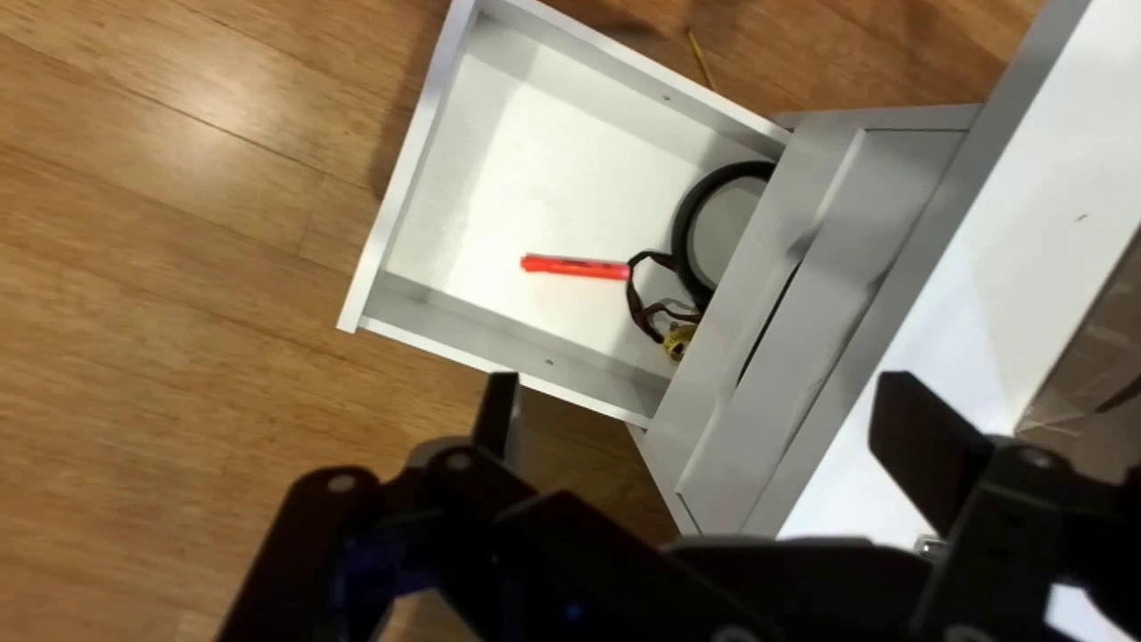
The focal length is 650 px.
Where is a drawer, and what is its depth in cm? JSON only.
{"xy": [535, 196], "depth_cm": 70.4}
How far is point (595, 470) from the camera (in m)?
1.217
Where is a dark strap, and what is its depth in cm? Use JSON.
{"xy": [637, 307], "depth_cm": 74.5}
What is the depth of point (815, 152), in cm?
53.4
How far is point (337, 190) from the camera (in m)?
0.995
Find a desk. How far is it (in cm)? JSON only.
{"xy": [998, 322], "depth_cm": 36.5}
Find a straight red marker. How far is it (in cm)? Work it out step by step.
Position in the image: (575, 267)
Opposite edges: (521, 261), (629, 273)
Apparent size = √((629 - 521)² + (273 - 261)²) = 109 px
True size ≈ 12.2 cm
Depth = focal length × true size / apparent size = 650 × 12.2 / 109 = 72.8 cm
